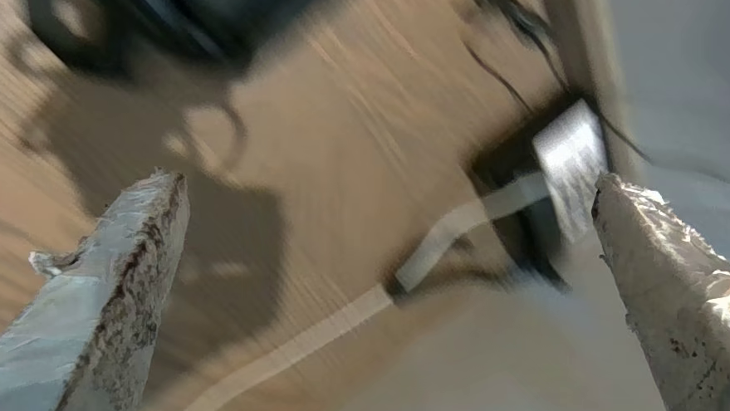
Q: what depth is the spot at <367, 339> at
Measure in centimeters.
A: 74
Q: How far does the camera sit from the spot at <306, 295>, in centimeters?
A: 65
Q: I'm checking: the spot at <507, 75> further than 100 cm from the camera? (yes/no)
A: no
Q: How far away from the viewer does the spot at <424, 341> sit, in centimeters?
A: 78
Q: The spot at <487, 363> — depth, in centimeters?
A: 70
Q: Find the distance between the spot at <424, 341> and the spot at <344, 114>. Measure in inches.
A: 15
